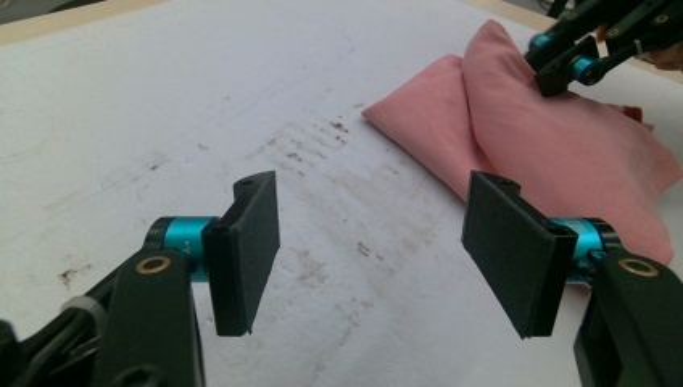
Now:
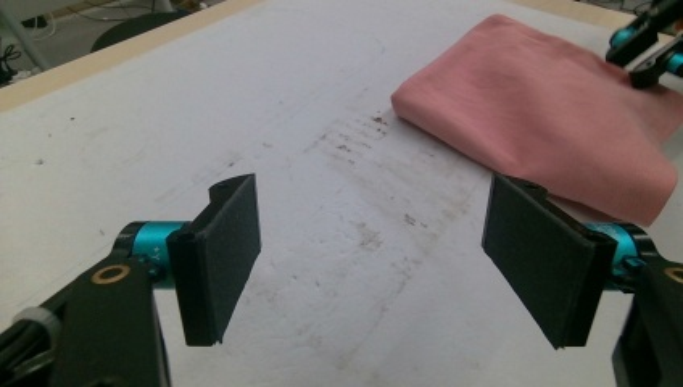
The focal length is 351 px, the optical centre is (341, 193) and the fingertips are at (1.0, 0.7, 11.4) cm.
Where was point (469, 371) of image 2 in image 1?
out of view
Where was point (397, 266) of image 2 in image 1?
[342, 310]
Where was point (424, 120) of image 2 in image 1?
[401, 131]
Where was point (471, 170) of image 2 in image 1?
[439, 192]
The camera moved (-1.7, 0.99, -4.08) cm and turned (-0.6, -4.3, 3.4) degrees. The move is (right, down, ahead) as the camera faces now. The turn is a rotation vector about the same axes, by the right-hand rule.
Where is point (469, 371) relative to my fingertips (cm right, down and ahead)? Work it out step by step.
Match in image 1: out of view, so can't triangulate
Depth ≈ 17.2 cm
Right of the camera = (x - centre x) · depth / focal length = (469 - 341) · 17.2 / 351 = 6.3 cm
Down from the camera = (y - centre y) · depth / focal length = (371 - 193) · 17.2 / 351 = 8.7 cm
Offset = (right, down, depth) - fingertips = (6.3, 8.7, 17.2) - (1.0, 0.7, 11.4) = (5.3, 8.0, 5.8) cm
Between the fingers? no
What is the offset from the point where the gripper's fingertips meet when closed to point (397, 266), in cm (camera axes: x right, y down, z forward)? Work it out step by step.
Match in image 1: (342, 310)
Lens distortion: small
With the camera's turn undone = (342, 310) rotated by (0.6, 4.3, -3.4) degrees = (375, 305)
Disparity in y = 305 - 266 = 39 px
Pixels from centre = 305 - 193 = 112 px
Depth = (focal length · move down - pixels from centre · move ahead) / disparity = (351 · 0.99 - 112 · (-4.08)) / 39 = (347.49 - (-456.96)) / 39 = 804.45 / 39 = 20.6 cm
Right of the camera = (x - centre x) · depth / focal length = (397 - 341) · 20.6 / 351 = 3.3 cm
Down from the camera = (y - centre y) · depth / focal length = (266 - 193) · 20.6 / 351 = 4.3 cm
Offset = (right, down, depth) - fingertips = (3.3, 4.3, 20.6) - (1.0, 0.7, 11.4) = (2.3, 3.6, 9.2) cm
Between the fingers? no
